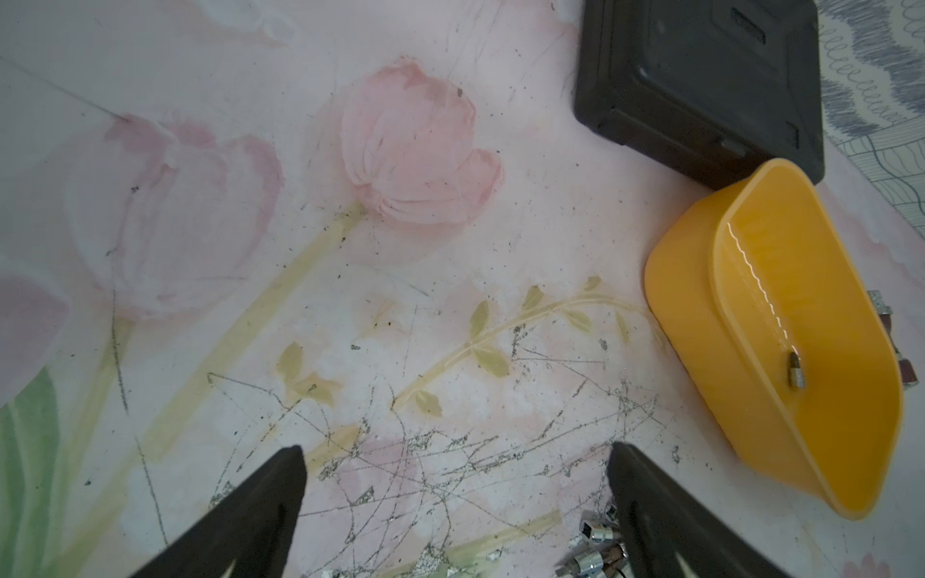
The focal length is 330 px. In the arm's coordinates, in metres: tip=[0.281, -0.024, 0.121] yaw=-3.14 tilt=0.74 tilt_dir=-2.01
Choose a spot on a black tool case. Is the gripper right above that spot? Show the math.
Black tool case: at (700, 75)
Where the gripper would land: (393, 407)
Gap right in the picture ~ 0.198 m
Gap up in the picture ~ 0.210 m
Picture right, in the arm's axes = (cos(yaw), sin(yaw)) = (cos(-3.14), sin(-3.14)) = (-1.000, -0.002)
Picture up, in the arm's axes = (-sin(yaw), cos(yaw)) = (0.002, -1.000)
Move = gap right * picture right + gap up * picture up = 0.198 * (-1.000, -0.002) + 0.210 * (0.002, -1.000) = (-0.198, -0.210) m
Target = tip + move = (0.281, -0.024) + (-0.198, -0.210) = (0.083, -0.234) m
Distance to move = sqrt((-0.198)**2 + (-0.210)**2) = 0.289 m
Lined up (within 0.02 m)? 0.289 >= 0.02, so no
